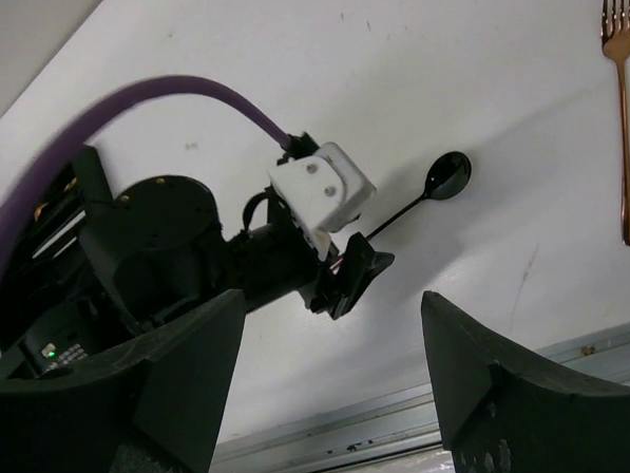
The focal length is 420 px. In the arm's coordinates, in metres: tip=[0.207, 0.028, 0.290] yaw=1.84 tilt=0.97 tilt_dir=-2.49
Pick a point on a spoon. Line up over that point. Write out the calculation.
Spoon: pixel (449, 176)
Spot straight below the gripper: (481, 269)
Offset right in the image ≈ -0.026 m
Offset up in the image ≈ 0.087 m
Image right, in the arm's axes = (cos(yaw), sin(yaw)) = (cos(1.84), sin(1.84)) = (-0.266, 0.964)
Image up, in the arm's axes = (-sin(yaw), cos(yaw)) = (-0.964, -0.266)
Move = offset right * image right + offset up * image up = -0.026 * (-0.266, 0.964) + 0.087 * (-0.964, -0.266) = (-0.077, -0.048) m
Goal = tip + move = (0.207, 0.028) + (-0.077, -0.048) = (0.130, -0.020) m
Length of the move = sqrt((-0.077)^2 + (-0.048)^2) = 0.091 m
Already lined up (within 0.02 m)? 0.091 >= 0.02, so no
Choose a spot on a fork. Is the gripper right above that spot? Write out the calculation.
Fork: pixel (622, 102)
Spot straight below the gripper: (481, 269)
Offset right in the image ≈ 0.113 m
Offset up in the image ≈ 0.140 m
Image right, in the arm's axes = (cos(yaw), sin(yaw)) = (cos(1.84), sin(1.84)) = (-0.266, 0.964)
Image up, in the arm's axes = (-sin(yaw), cos(yaw)) = (-0.964, -0.266)
Move = offset right * image right + offset up * image up = 0.113 * (-0.266, 0.964) + 0.140 * (-0.964, -0.266) = (-0.165, 0.072) m
Goal = tip + move = (0.207, 0.028) + (-0.165, 0.072) = (0.042, 0.100) m
Length of the move = sqrt((-0.165)^2 + 0.072^2) = 0.180 m
Lined up (within 0.02 m)? 0.180 >= 0.02, so no
